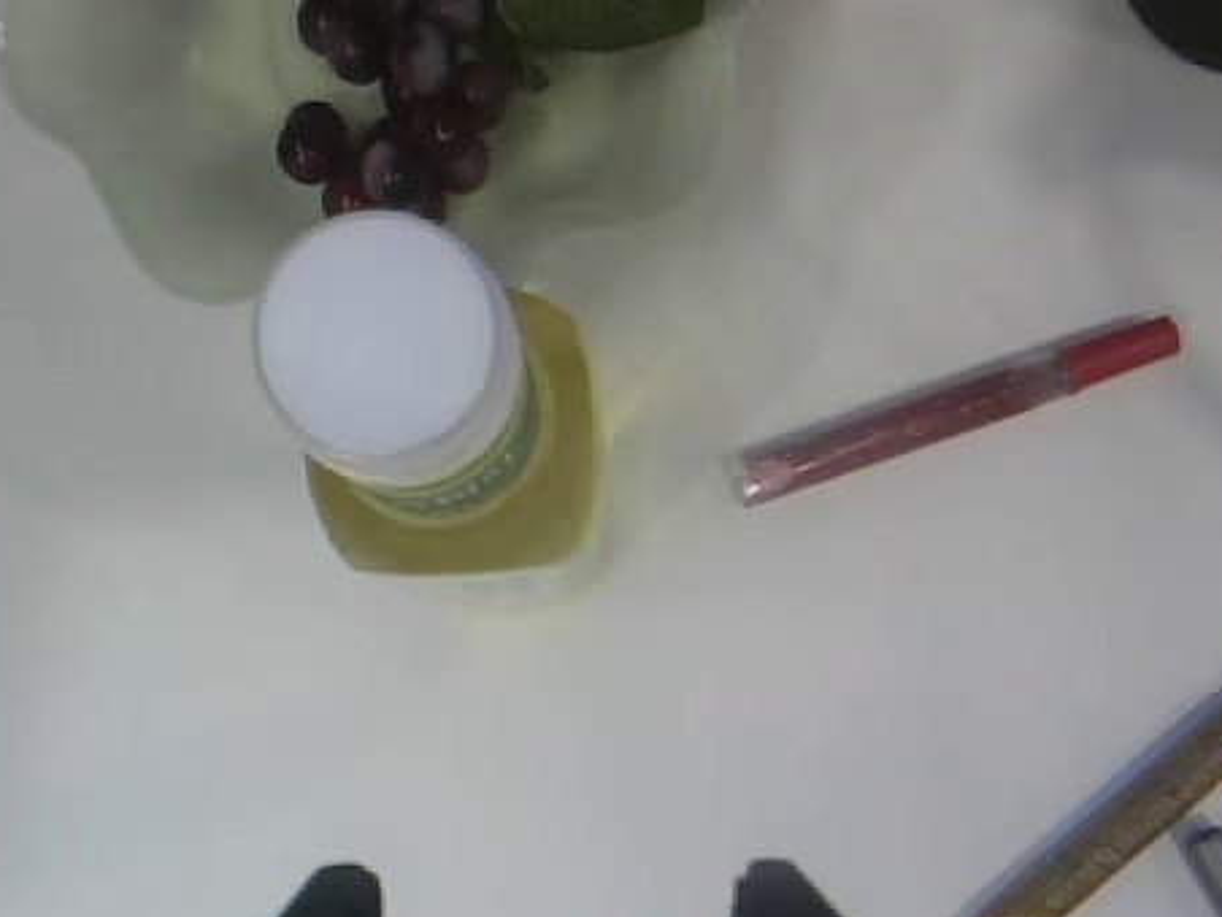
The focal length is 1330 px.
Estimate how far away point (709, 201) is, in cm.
40.4
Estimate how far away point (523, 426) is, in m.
0.236
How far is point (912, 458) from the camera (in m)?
0.393
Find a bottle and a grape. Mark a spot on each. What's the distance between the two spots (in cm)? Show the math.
Bottle: pixel (433, 390), depth ≈ 19.9 cm
Grape: pixel (314, 133), depth ≈ 38.3 cm
Difference in the image plane ≈ 11.3 cm
Depth difference = 38.3 − 19.9 = 18.4 cm
Straight-line distance = √(difference in the image plane² + depth difference²) = √(11.3² + 18.4²) = 21.6 cm
